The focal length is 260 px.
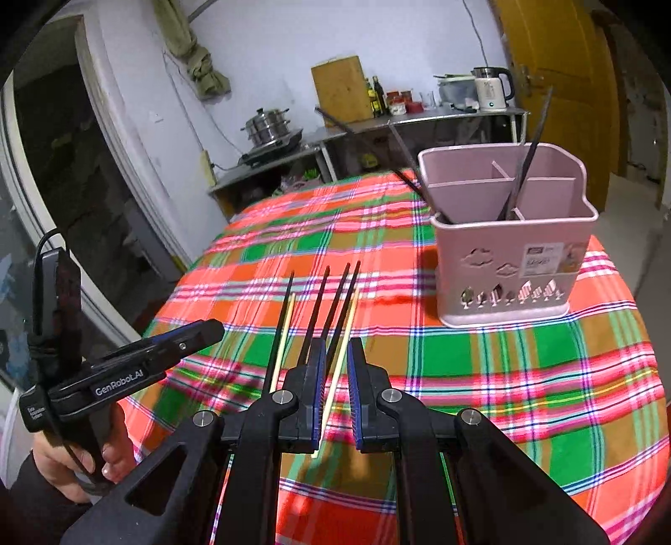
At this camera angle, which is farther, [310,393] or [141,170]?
[141,170]

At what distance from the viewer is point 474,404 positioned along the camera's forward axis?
0.163 meters

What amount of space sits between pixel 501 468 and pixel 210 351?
0.332 metres

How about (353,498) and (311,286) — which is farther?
(311,286)

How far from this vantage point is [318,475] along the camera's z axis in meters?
0.160

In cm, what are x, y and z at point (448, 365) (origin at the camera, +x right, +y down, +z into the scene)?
(9.9, 7.1, 19.7)

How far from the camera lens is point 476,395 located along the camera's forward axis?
16.7 cm

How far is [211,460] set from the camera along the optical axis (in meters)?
0.053

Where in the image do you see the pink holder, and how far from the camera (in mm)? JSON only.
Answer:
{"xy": [509, 260], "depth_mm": 161}

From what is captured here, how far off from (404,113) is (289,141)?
660 millimetres

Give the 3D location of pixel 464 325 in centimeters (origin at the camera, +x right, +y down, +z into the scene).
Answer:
(12.3, 4.1, 21.6)

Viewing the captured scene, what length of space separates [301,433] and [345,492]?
13.7 centimetres

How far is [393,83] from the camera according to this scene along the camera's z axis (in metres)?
1.176

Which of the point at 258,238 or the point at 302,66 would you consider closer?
the point at 258,238

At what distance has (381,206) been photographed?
412mm

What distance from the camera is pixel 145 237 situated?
161.2 cm

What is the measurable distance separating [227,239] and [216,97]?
153.7 cm

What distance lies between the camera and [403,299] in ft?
0.878
